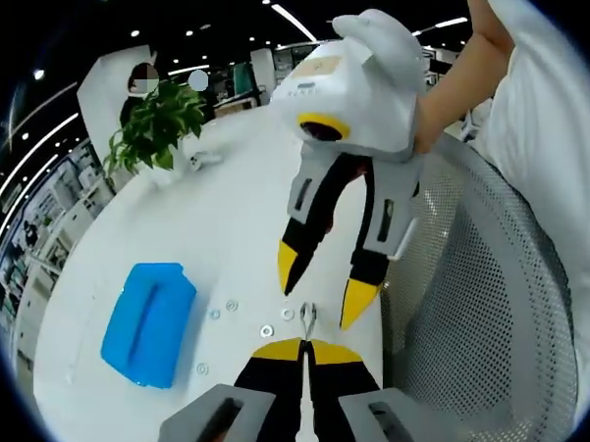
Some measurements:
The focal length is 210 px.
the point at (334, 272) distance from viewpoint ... 10.0in
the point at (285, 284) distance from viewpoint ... 6.8in
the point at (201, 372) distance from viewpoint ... 7.0in
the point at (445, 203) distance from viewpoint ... 7.5in
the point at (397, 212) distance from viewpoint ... 4.5in
